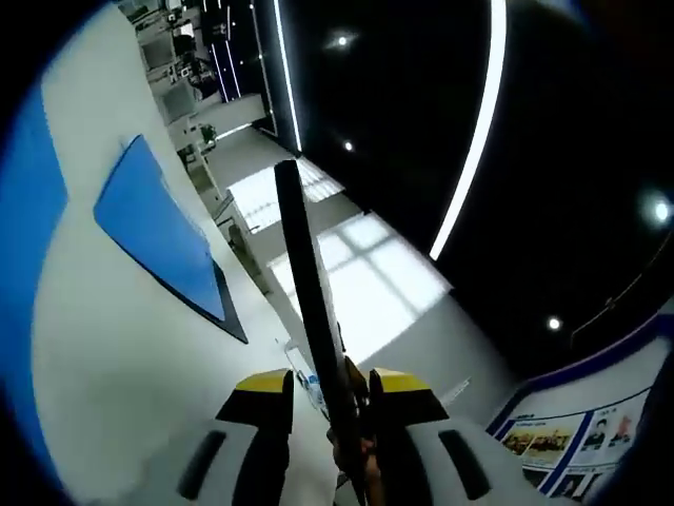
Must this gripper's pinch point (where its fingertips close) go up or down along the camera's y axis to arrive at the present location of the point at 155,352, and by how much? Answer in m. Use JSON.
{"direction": "down", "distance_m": 0.028}

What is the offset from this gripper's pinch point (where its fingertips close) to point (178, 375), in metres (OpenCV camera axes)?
(-0.153, 0.057, 0.038)

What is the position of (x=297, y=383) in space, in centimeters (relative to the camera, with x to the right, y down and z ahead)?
(-14.5, 45.2, 78.7)

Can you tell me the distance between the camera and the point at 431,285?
2623 millimetres

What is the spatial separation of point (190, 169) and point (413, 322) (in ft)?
13.940

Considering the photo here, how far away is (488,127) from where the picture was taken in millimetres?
1042

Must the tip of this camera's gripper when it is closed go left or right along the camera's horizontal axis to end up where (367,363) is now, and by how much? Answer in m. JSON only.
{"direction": "right", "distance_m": 0.345}

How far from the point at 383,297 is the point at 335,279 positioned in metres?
0.636

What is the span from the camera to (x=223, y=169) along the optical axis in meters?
4.748

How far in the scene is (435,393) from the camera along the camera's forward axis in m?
1.901

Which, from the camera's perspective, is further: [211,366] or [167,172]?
[167,172]

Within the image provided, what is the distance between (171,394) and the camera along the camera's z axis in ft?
0.434

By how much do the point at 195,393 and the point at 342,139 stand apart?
3.898 metres

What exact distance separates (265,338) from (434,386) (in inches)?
79.61

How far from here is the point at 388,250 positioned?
9.710ft

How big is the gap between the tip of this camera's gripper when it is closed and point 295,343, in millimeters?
1239

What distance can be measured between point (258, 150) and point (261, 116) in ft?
3.585

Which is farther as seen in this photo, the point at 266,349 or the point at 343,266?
the point at 343,266

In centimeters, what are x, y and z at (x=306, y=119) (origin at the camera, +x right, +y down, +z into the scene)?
(-55.0, -297.6, 373.7)

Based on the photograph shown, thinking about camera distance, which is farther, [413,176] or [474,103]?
[413,176]

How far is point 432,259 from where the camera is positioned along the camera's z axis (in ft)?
9.242

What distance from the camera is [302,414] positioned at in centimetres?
52.9

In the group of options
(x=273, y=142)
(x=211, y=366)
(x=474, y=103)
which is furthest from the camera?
(x=273, y=142)

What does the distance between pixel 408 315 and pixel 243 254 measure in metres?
2.186

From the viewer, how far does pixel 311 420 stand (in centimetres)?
56.8

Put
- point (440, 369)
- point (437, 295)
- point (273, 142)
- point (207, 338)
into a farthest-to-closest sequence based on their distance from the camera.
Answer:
point (273, 142) > point (437, 295) > point (440, 369) > point (207, 338)

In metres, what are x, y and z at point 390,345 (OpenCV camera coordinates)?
(0.603, 0.833, 2.261)
